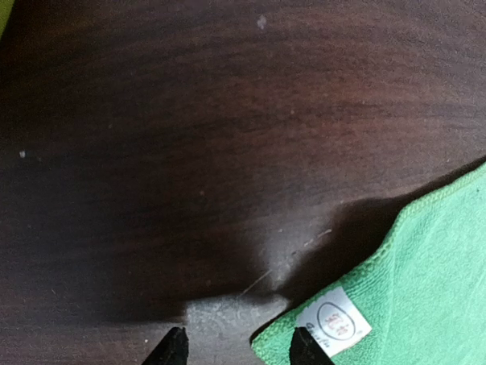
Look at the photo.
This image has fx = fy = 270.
gripper line-up move for the white tag (centimeters): 3.8 right, 0.5 up
the green towel at (418,292) offset from gripper (L/R) (centimeters): 10.1 right
fingertip approach offset of the white tag (centimeters): 0.5
the green towel at (418,292) along-axis offset from the fingertips (centimeters): 2.8
